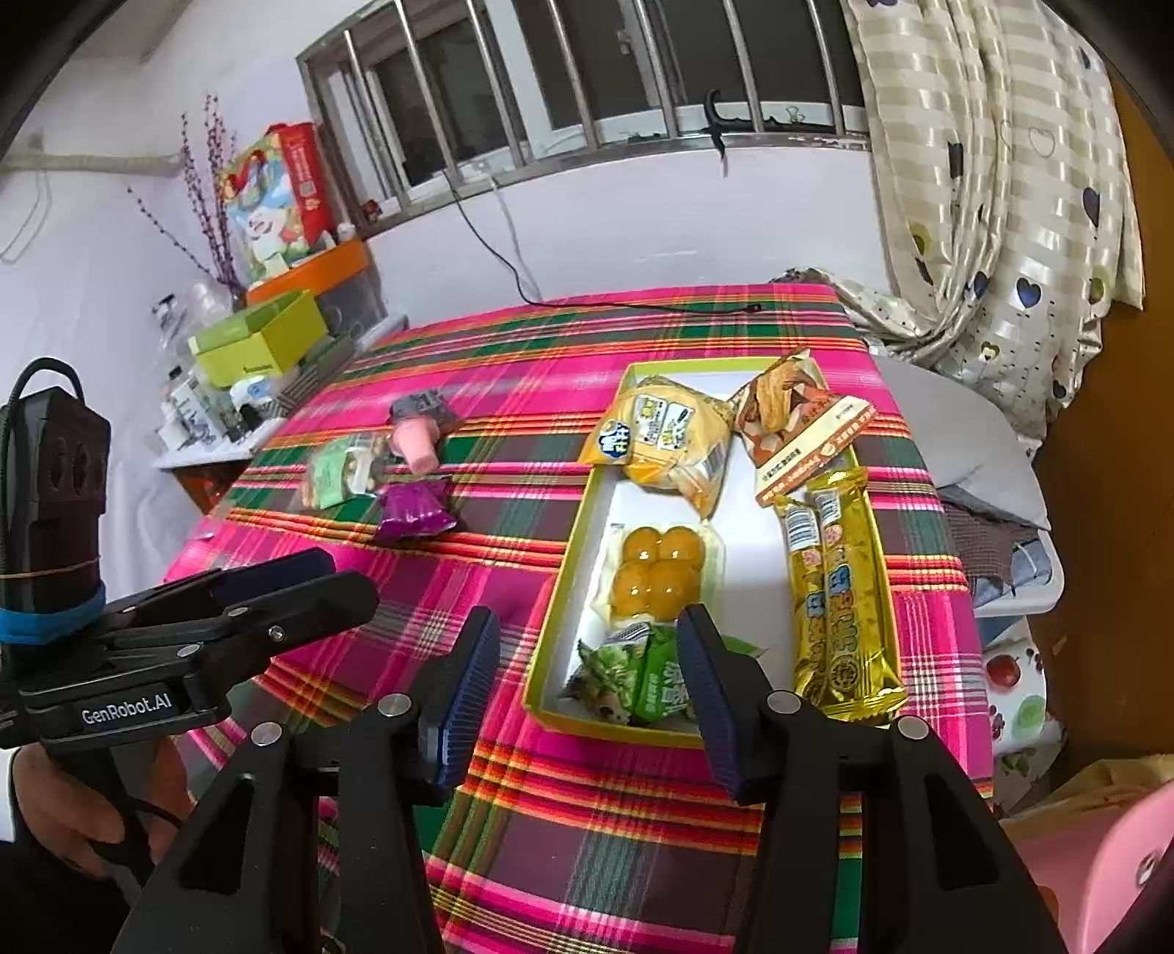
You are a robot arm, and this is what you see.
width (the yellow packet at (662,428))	7.6 cm
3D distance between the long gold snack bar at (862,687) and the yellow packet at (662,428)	17.8 cm
